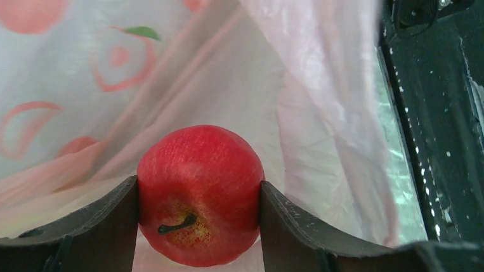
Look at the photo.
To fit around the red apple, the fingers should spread six centimetres.
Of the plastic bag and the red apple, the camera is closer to the red apple.
